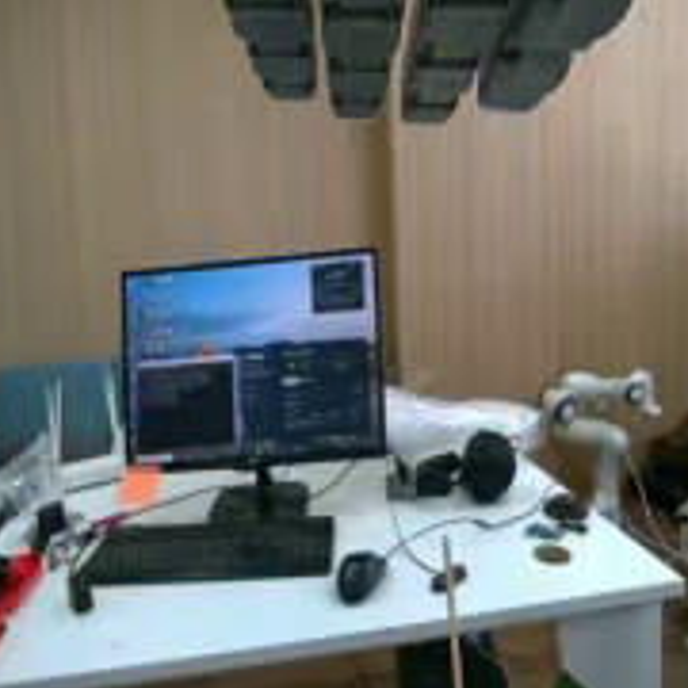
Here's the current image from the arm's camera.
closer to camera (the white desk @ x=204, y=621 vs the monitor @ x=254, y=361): The white desk
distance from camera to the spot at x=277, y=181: 2.7 metres
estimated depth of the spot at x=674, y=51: 2.9 metres
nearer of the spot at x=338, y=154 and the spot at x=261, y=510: The spot at x=261, y=510
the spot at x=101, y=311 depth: 2.6 metres
